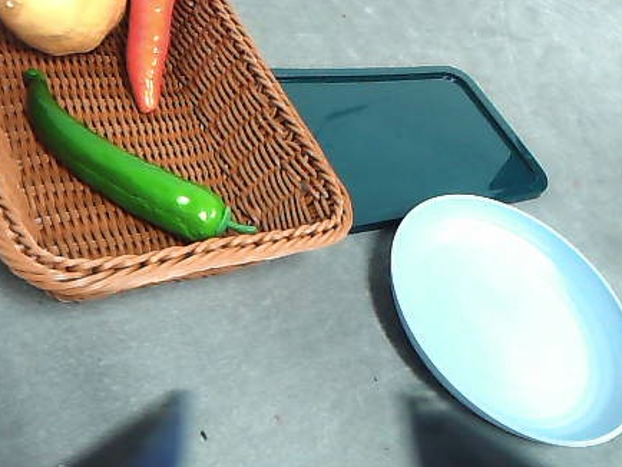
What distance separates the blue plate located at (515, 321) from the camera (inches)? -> Somewhere near 18.7 in.
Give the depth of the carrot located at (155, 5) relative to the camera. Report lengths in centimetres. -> Approximately 45.1 cm.
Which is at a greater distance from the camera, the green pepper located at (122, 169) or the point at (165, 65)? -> I think the point at (165, 65).
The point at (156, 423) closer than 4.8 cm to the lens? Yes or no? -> No
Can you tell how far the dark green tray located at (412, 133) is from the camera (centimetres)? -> That's 56.5 cm.
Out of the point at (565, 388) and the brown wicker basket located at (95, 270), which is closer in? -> The brown wicker basket located at (95, 270), it seems.
